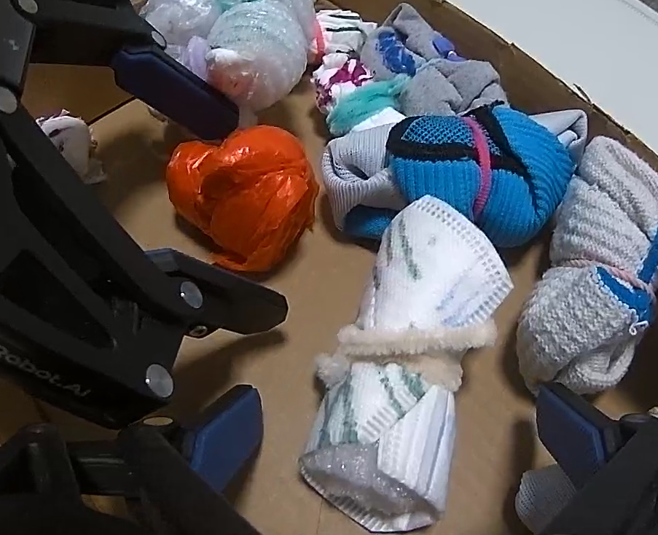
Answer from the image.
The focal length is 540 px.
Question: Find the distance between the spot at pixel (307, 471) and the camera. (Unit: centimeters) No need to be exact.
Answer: The depth is 14 cm.

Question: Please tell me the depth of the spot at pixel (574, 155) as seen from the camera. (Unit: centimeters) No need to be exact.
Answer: The spot at pixel (574, 155) sits about 18 cm away.

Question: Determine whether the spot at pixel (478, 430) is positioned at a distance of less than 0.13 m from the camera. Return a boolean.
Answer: False

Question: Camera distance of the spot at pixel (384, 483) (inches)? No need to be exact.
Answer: 5 in or so.

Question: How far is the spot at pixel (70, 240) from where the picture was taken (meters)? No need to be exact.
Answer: Approximately 0.10 m.

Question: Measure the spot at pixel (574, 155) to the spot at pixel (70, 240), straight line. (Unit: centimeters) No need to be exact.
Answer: Looks like 17 cm.

